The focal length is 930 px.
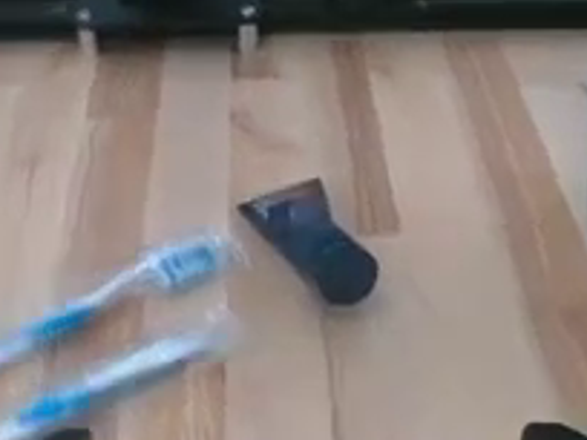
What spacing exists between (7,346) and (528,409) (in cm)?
22.5

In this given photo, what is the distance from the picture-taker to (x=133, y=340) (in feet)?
1.363

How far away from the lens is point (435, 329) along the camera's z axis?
0.425 m

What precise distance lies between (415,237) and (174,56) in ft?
0.764

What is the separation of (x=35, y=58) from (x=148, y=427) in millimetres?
328

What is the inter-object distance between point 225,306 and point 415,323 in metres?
0.088

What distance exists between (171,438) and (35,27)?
1.193 feet

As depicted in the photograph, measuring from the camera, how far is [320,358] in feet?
1.345

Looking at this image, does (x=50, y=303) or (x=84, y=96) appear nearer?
(x=50, y=303)

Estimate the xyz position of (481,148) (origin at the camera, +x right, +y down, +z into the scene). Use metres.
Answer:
(0.105, -0.040, 0.542)

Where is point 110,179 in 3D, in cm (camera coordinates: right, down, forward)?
(-10.2, -2.2, 51.3)

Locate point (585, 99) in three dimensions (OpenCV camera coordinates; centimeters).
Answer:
(17.5, -7.2, 58.3)

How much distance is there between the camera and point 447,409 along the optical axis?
0.387 metres

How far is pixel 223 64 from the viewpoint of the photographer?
2.007ft

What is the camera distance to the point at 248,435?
37.5 cm

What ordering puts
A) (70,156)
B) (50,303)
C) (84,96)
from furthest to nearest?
1. (84,96)
2. (70,156)
3. (50,303)

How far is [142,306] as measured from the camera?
1.418 feet

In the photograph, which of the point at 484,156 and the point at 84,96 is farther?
the point at 84,96

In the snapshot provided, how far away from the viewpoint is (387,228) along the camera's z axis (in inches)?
18.96

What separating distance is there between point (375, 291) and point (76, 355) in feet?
0.468

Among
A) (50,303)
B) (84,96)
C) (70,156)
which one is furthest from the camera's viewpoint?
(84,96)

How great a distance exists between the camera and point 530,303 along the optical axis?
1.443 feet
